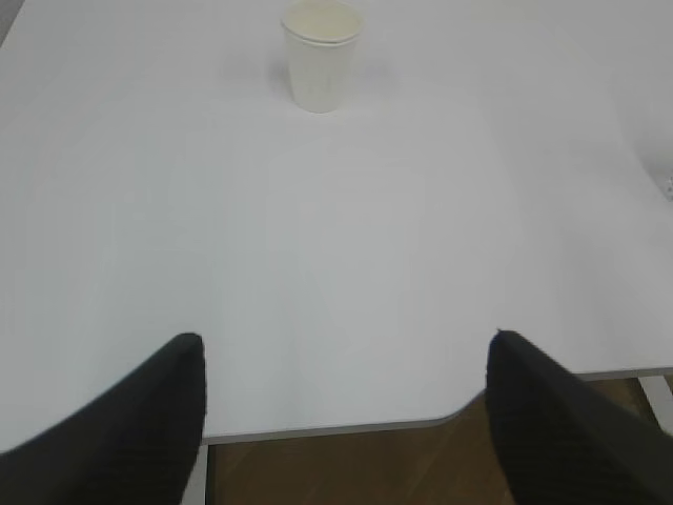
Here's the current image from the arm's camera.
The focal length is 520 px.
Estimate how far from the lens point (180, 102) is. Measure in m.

About 0.523 m from the camera.

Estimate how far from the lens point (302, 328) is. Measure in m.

About 0.383 m from the camera.

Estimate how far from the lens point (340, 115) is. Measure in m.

About 0.536 m from the camera.

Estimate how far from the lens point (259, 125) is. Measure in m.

About 0.514 m from the camera.

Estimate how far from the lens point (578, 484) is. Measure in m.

About 0.079 m from the camera.

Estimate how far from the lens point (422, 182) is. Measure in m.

About 0.487 m from the camera.

